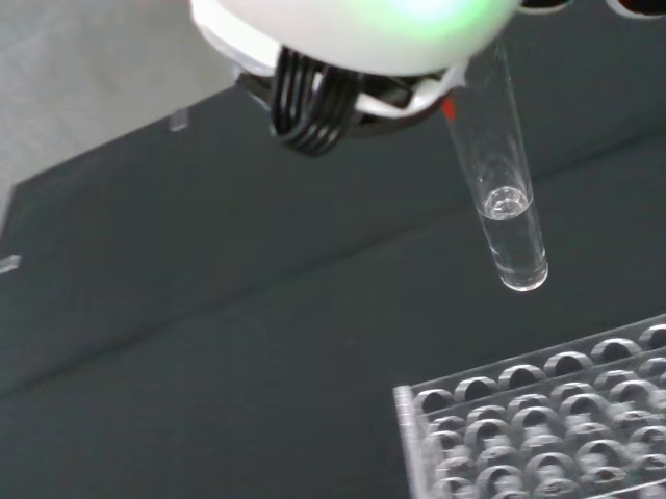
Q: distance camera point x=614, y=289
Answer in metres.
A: About 0.423 m.
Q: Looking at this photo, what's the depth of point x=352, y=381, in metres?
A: About 0.451 m.
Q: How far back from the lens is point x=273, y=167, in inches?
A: About 25.2 in.
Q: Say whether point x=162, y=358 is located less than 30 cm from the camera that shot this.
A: No.
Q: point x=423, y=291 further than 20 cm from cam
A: Yes.
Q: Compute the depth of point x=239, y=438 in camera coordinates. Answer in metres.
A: About 0.455 m.
